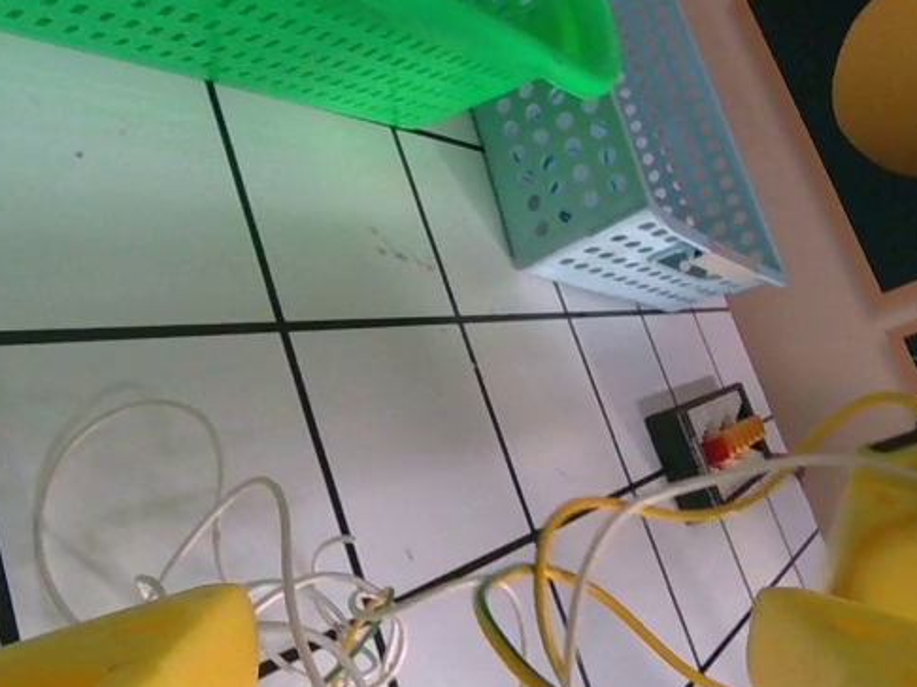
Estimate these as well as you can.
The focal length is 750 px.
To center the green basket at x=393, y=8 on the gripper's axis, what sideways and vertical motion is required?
Left: 28 mm and up: 66 mm.

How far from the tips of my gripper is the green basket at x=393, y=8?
~169 mm.

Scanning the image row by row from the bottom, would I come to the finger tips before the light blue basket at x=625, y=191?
Yes.

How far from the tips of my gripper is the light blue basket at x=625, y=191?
~283 mm.

